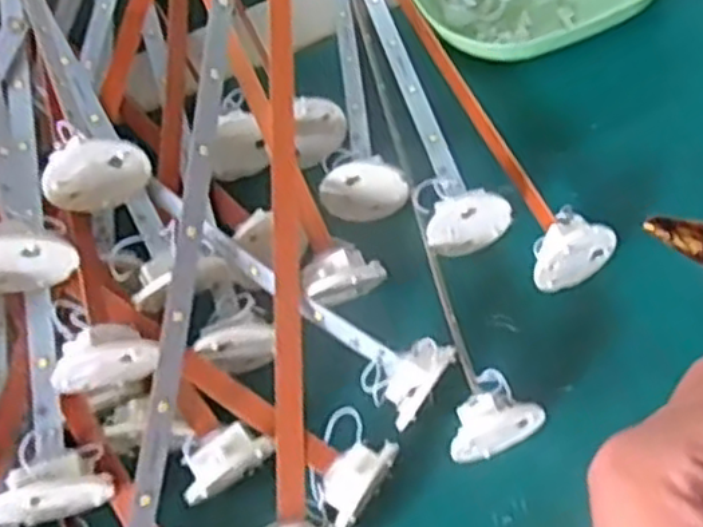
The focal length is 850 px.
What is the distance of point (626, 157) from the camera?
39.6cm

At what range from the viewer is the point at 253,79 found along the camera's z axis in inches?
16.07

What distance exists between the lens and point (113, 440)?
35.3 centimetres

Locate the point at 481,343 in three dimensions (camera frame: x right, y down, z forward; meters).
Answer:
(0.058, 0.035, 0.369)

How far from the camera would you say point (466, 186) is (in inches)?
15.26

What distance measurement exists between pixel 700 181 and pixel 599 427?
13.2cm

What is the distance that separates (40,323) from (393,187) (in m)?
0.15

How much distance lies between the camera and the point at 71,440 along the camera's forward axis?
35.1 centimetres

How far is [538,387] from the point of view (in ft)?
1.17

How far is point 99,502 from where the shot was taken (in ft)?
1.12

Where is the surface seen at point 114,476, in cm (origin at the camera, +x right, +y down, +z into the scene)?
(-8.5, 7.9, 34.4)

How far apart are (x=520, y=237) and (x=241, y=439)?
14.6 cm

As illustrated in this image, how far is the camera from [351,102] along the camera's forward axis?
1.394 ft

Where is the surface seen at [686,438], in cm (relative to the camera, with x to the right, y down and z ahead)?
(8.2, 4.3, 19.9)

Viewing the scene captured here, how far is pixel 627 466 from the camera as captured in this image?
20.2cm

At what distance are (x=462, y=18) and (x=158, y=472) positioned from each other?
260mm

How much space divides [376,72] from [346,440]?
0.617ft

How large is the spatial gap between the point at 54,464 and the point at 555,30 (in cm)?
29.6
